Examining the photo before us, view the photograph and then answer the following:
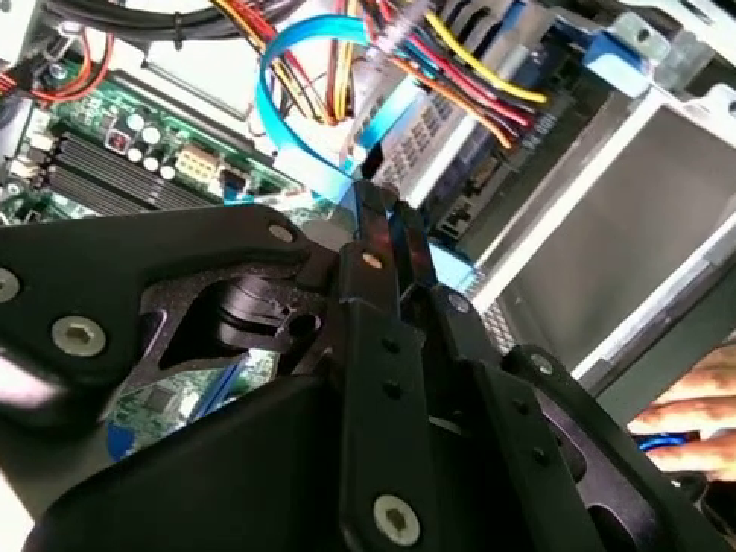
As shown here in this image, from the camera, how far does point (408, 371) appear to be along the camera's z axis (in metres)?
0.091

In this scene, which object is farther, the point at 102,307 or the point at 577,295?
the point at 577,295

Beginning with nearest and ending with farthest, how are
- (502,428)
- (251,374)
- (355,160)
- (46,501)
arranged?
(46,501), (502,428), (355,160), (251,374)

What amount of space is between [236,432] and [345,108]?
0.208m

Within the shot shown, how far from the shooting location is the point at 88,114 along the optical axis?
11.76 inches

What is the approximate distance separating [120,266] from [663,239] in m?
0.205

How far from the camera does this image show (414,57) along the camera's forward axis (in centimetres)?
15.5

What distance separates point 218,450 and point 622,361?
166 millimetres

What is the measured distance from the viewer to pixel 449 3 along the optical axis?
0.259 meters

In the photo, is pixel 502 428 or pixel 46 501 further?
pixel 502 428

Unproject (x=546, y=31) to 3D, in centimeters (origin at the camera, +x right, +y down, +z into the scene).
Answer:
(5.0, -6.9, 17.0)

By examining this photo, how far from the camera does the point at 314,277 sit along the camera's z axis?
0.116 m

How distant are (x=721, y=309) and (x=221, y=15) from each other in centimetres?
21.3

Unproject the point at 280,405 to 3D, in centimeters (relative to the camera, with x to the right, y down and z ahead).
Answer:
(-1.2, 1.8, 8.3)

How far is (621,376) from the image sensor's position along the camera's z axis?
202mm

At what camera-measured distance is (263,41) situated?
22.9 cm

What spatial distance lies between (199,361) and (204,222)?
0.024 metres

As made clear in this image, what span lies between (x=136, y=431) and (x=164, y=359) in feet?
1.166

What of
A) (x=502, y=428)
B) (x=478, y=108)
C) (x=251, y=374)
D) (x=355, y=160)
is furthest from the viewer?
(x=251, y=374)

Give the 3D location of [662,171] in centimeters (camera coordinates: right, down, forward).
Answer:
(11.7, -4.2, 24.4)

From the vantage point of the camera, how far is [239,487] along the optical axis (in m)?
0.068

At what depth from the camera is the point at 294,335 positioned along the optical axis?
0.116 meters

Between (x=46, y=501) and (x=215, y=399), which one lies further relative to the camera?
(x=215, y=399)
